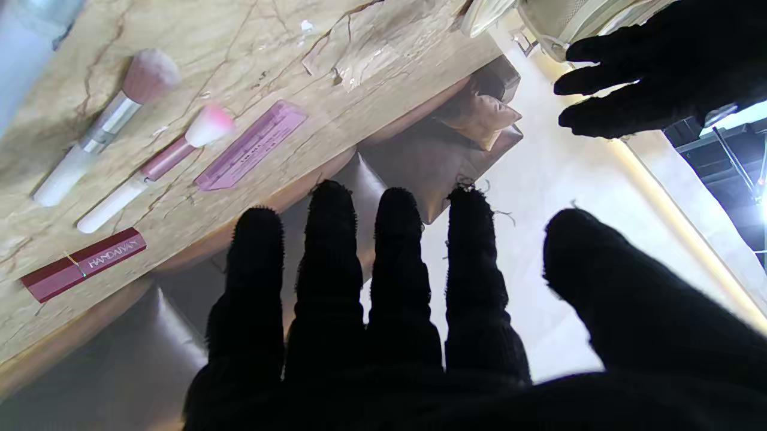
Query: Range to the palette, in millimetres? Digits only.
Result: 298
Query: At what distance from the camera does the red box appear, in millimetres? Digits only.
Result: 276
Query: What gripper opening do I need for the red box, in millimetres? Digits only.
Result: 24
